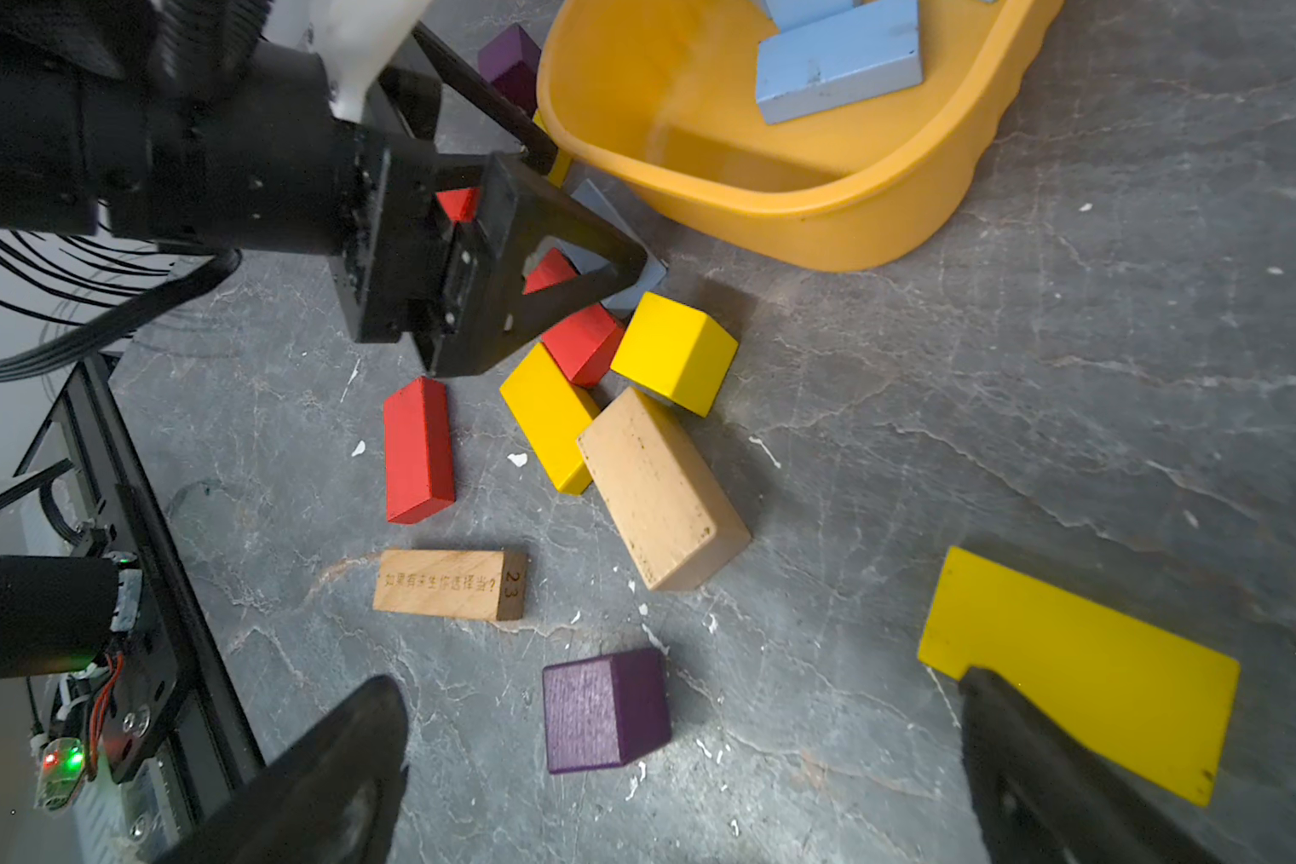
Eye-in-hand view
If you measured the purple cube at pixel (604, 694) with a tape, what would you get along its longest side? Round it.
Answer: 4 cm
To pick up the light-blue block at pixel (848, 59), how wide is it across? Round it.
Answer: 3 cm
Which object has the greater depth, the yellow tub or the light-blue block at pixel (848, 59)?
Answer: The light-blue block
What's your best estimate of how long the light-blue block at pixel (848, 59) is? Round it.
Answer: 6 cm
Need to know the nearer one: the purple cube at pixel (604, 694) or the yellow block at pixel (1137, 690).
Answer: The yellow block
